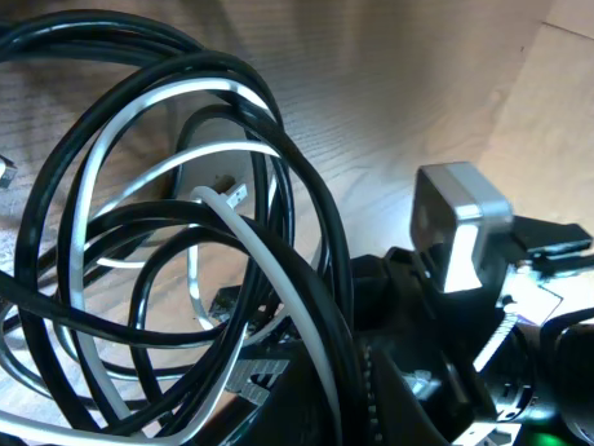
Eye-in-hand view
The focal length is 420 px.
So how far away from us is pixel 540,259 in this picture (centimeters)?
approximately 13.6 centimeters
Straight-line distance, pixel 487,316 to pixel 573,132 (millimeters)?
approximately 735 millimeters
